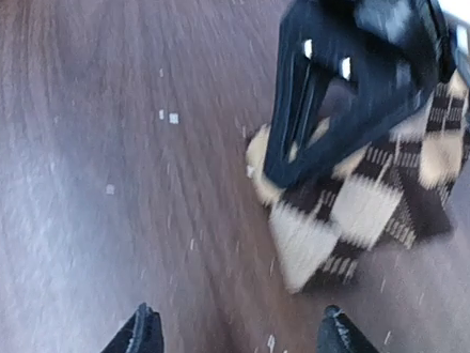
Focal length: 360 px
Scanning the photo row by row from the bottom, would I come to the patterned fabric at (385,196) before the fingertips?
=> no
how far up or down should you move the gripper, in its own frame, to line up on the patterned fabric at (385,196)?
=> 2.2 centimetres down
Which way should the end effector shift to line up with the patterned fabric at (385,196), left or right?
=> right
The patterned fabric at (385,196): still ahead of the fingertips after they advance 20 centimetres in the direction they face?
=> no
